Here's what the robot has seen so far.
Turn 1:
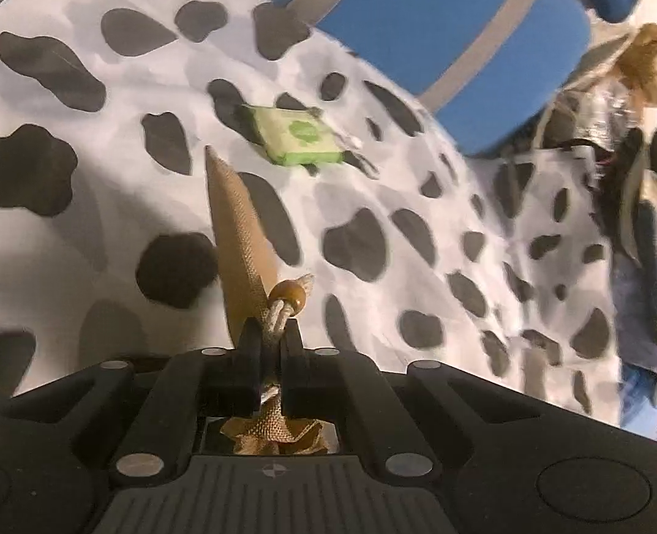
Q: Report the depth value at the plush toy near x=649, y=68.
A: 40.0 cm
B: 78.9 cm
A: B: 78.9 cm
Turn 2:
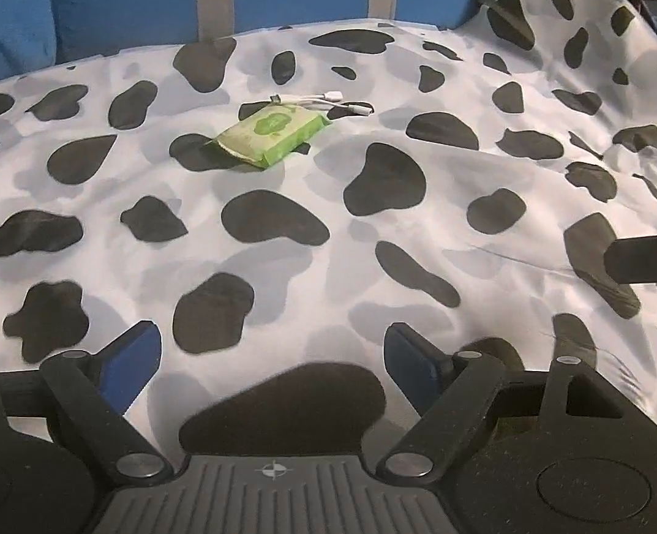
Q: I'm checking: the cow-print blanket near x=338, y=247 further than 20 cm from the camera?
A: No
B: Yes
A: B: Yes
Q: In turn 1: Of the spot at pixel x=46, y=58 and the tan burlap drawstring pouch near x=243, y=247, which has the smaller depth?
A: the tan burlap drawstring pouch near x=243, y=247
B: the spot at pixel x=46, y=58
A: A: the tan burlap drawstring pouch near x=243, y=247
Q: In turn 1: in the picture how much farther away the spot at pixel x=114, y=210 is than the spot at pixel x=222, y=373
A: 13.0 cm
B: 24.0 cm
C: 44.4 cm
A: A: 13.0 cm
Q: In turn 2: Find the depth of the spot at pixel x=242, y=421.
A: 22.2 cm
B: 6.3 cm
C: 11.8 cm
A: A: 22.2 cm
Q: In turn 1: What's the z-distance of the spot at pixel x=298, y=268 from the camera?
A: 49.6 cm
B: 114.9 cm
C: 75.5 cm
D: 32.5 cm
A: D: 32.5 cm
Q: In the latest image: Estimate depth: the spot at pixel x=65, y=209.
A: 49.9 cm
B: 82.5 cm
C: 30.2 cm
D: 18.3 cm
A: C: 30.2 cm
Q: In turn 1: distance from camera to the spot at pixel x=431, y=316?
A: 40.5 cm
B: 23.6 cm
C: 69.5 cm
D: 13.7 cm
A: A: 40.5 cm
